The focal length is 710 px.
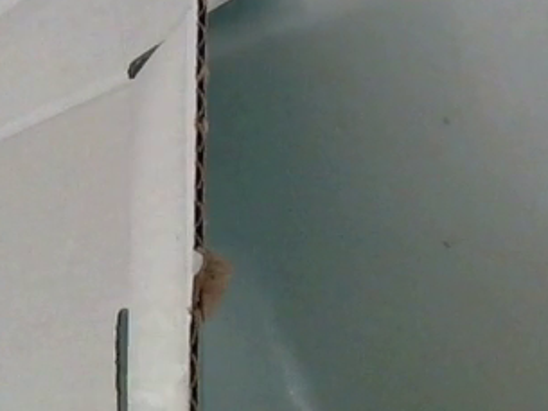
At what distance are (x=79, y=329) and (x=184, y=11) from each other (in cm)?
7.6

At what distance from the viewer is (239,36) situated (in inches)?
4.87

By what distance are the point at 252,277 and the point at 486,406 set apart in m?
0.044

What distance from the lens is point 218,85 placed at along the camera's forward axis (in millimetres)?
128

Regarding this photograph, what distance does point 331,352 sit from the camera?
0.396 feet

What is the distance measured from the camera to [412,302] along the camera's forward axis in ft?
0.365

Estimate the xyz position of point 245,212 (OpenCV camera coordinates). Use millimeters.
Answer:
(-5, 1, 128)

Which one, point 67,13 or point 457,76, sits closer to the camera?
point 457,76

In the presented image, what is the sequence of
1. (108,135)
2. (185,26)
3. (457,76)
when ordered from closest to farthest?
(457,76), (185,26), (108,135)

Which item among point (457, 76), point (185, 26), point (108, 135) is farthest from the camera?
point (108, 135)

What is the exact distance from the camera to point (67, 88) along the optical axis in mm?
152

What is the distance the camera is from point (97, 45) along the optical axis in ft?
0.476

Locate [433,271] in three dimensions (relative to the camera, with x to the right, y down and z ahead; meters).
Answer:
(0.024, 0.010, 0.109)

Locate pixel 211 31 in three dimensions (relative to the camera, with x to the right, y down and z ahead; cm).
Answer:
(-1.2, -3.1, 12.7)

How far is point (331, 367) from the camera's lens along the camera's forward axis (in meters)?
0.121

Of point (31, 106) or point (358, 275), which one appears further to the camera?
point (31, 106)

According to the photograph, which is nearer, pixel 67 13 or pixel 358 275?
pixel 358 275

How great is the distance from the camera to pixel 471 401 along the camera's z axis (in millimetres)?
108

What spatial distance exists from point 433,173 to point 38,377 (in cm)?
11.5

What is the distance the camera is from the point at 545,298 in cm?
10.0

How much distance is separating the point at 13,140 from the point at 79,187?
2.7 cm

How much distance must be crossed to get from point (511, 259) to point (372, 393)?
0.106 ft

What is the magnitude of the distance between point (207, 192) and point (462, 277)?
4.9cm
